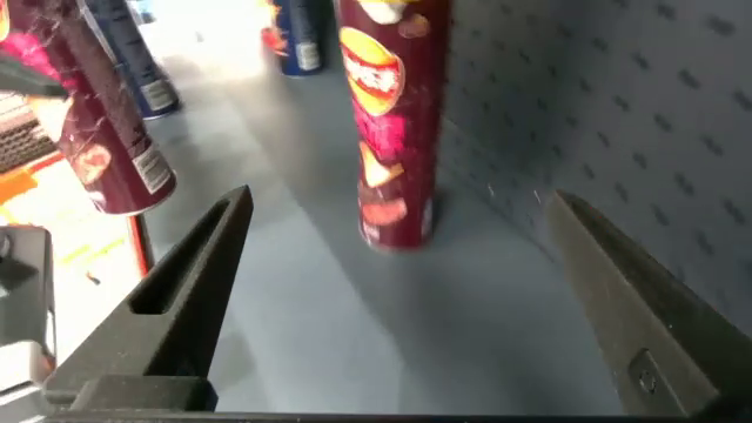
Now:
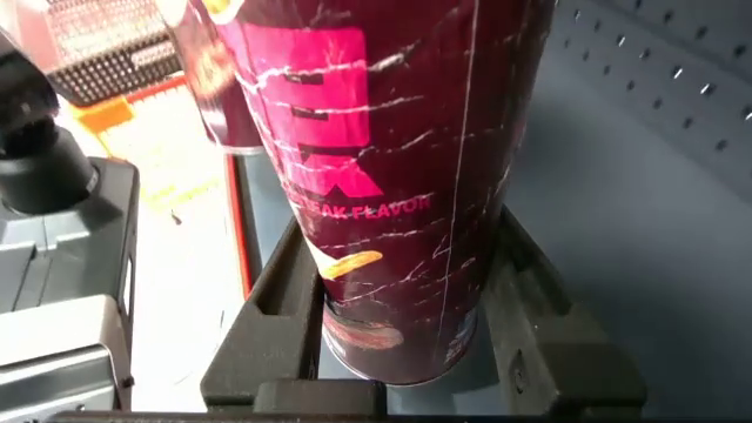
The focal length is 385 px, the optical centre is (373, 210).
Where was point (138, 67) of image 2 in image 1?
[36, 139]
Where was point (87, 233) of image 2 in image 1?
[5, 293]
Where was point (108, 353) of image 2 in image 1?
[39, 388]
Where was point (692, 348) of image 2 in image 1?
[430, 284]
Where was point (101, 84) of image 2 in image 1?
[0, 157]
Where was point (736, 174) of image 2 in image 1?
[467, 178]
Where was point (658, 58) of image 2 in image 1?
hidden
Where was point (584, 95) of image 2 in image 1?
hidden
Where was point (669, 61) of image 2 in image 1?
hidden
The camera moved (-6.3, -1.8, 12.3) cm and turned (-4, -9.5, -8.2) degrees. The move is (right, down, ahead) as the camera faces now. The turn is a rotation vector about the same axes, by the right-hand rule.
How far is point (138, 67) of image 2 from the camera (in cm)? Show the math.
Same point in image 1: (36, 139)
Lens distortion: small
Corrected for the turn = (36, 139) rotated by (4, 9.5, 8.2) degrees = (144, 82)
Parallax in y = 82 - 67 = 15 px
Pixels from centre = 82 - 210 = -128 px
Depth = (focal length * move down - pixels from centre * move ahead) / parallax = (385 * (-1.8) - (-128) * 12.3) / 15 = (-693 - (-1574.4)) / 15 = 881.4 / 15 = 58.8 cm
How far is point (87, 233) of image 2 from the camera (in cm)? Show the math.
Same point in image 1: (5, 293)
Lens distortion: small
Corrected for the turn = (5, 293) rotated by (4, 9.5, 8.2) degrees = (108, 215)
Parallax in x = 108 - 87 = 21 px
Pixels from centre = 108 - 373 = -265 px
Depth = (focal length * move right - pixels from centre * move ahead) / parallax = (385 * (-6.3) - (-265) * 12.3) / 21 = (-2425.5 - (-3259.5)) / 21 = 834 / 21 = 39.7 cm
